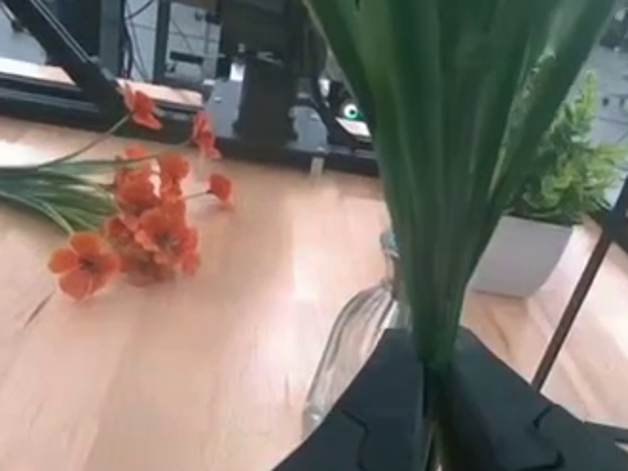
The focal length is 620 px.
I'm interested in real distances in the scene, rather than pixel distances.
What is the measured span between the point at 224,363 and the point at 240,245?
0.133 meters

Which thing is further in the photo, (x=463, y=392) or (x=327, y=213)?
(x=327, y=213)

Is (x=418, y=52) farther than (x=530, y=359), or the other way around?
(x=530, y=359)

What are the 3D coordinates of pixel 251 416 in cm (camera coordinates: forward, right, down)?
(30.5, -3.0, 9.0)

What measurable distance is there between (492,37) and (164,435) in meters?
0.253

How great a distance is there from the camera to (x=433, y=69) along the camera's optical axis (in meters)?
0.083

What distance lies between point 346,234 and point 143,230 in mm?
173

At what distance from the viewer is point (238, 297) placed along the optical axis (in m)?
0.397

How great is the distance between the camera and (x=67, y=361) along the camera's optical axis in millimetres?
319

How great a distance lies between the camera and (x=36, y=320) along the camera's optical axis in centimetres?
34.3

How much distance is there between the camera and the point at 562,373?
0.383 metres

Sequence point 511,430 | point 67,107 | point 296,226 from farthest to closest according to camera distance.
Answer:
1. point 67,107
2. point 296,226
3. point 511,430

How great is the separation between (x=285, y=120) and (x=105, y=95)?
167 millimetres

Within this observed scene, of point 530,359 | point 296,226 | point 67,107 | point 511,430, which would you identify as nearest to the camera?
point 511,430

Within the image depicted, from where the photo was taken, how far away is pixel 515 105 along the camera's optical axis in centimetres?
8.5

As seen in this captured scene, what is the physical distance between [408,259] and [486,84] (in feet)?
0.093

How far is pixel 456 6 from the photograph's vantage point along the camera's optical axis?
0.079 metres

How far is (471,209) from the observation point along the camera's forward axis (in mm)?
90

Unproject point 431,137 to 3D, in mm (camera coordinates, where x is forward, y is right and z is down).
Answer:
(86, 17, -14)

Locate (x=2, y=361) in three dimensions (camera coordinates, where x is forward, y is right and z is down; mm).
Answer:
(311, -150, 62)

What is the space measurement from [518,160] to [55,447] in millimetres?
251

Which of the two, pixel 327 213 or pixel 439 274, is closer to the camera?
pixel 439 274

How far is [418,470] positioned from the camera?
6.0 cm
